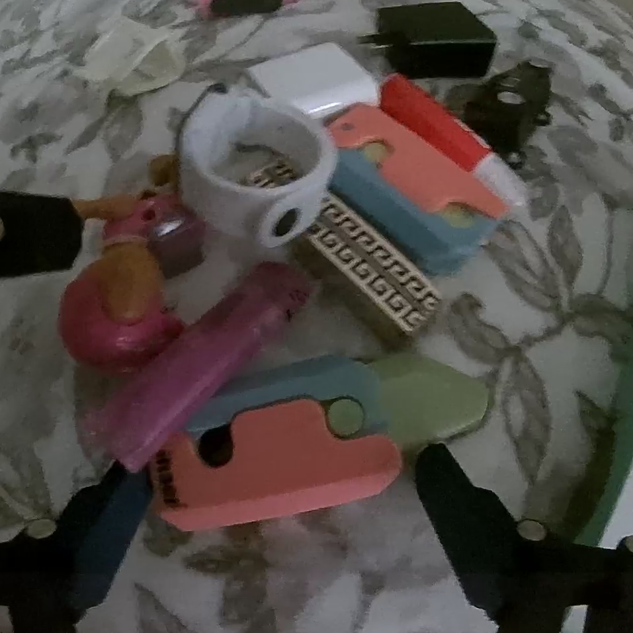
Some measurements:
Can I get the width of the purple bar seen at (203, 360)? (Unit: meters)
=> 0.019 meters
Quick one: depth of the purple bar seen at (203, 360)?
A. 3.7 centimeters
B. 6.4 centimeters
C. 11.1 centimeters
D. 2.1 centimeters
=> C
